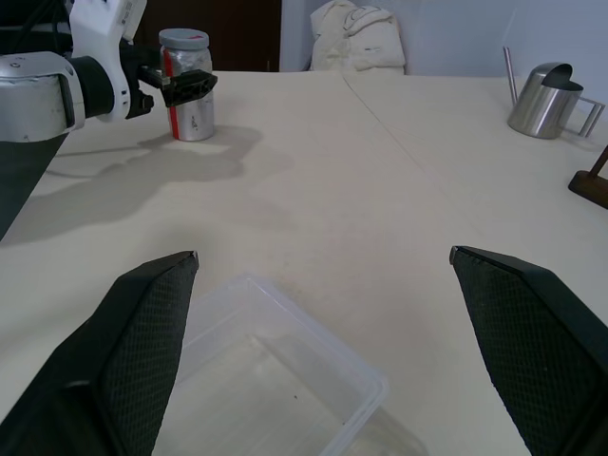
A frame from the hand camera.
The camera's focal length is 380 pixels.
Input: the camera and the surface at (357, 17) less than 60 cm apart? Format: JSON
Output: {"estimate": false}
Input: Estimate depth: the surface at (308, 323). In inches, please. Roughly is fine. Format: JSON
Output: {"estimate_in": 10}
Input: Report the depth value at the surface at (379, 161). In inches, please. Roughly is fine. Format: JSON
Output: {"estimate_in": 17}
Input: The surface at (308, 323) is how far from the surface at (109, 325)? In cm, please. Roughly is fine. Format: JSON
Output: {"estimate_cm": 19}
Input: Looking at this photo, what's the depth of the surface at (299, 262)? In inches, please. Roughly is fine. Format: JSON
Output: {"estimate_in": 12}
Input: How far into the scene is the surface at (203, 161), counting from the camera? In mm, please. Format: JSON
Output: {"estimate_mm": 402}
